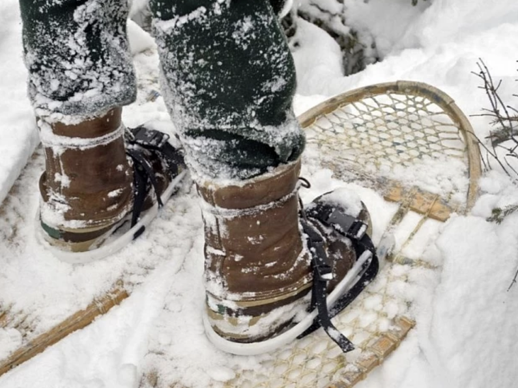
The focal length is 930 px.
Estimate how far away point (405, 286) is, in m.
1.39
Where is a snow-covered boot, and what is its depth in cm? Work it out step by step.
Location: (278, 260)
Edges: (222, 348), (325, 194)
Apparent size = sqrt((325 - 222)^2 + (348 - 194)^2) = 185 px
True size: about 26.0 cm
Distance = focal length * true size / apparent size = 930 * 26.0 / 185 = 130.7 cm
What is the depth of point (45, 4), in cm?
125.3
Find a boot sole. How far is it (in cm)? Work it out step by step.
Location: (291, 331)
Edges: (223, 351), (371, 256)
Apparent size = sqrt((371 - 223)^2 + (351 - 256)^2) = 176 px
True size: about 25.0 cm
Distance = focal length * true size / apparent size = 930 * 25.0 / 176 = 132.1 cm
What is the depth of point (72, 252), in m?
1.46
